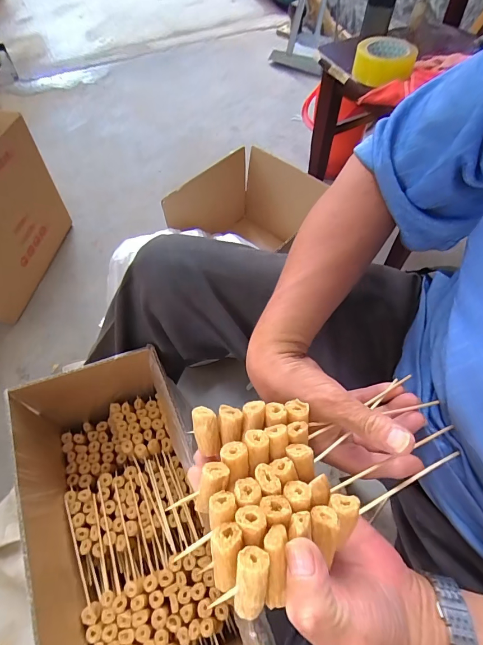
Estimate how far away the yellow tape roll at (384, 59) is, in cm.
77.7
